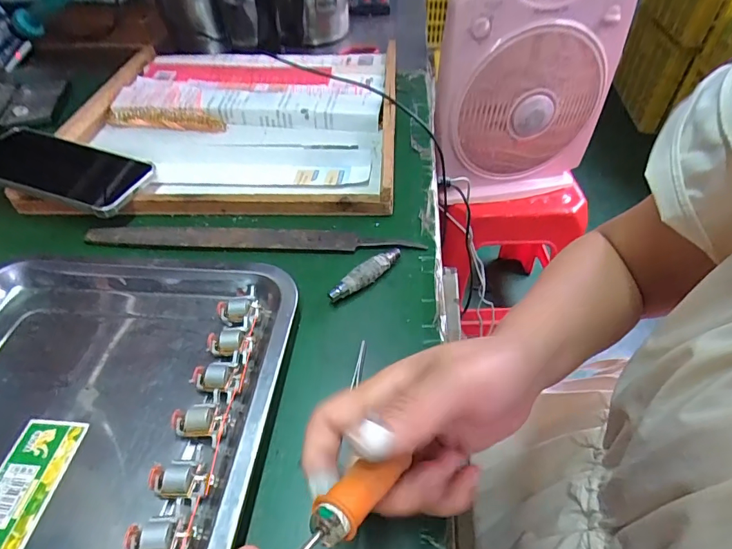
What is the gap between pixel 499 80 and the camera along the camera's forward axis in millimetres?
719

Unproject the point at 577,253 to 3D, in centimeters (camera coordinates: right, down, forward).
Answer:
(16.4, -1.6, 33.2)

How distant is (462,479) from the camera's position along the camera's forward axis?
0.209 metres

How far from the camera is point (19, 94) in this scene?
0.616 meters

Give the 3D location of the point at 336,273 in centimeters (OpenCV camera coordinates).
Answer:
(-2.5, -0.1, 35.6)

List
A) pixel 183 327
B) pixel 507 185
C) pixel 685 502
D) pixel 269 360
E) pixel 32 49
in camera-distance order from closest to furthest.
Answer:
pixel 685 502 → pixel 269 360 → pixel 183 327 → pixel 32 49 → pixel 507 185

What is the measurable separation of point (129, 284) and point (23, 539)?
0.592ft

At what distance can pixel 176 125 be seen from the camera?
52.6 cm

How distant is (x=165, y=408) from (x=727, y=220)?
1.088ft

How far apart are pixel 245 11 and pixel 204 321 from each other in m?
0.620

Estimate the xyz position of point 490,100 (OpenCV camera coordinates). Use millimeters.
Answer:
(214, -299, 735)

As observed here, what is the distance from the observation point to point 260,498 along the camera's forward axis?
24.0 cm

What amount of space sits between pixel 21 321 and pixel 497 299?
1.213 meters

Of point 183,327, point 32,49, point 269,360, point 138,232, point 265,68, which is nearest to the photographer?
point 269,360

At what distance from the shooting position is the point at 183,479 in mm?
235

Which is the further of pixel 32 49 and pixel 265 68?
pixel 32 49

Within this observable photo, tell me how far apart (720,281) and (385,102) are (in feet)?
1.237

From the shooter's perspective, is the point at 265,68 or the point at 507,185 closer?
the point at 265,68

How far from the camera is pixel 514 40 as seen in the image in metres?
0.684

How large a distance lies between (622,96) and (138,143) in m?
1.879

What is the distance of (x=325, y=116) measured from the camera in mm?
509

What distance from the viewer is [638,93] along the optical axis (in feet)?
5.800

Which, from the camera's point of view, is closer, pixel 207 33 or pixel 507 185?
pixel 207 33
